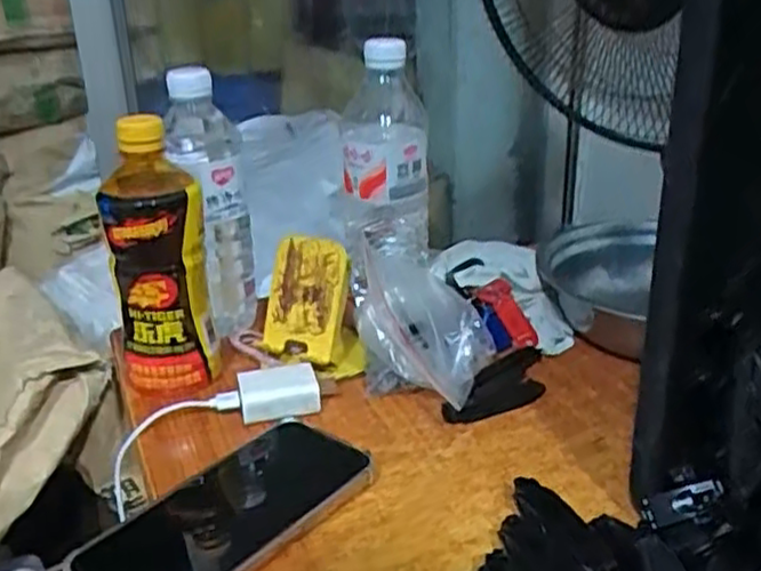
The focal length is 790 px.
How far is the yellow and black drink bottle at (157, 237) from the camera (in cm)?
55.9
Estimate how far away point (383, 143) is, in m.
0.602
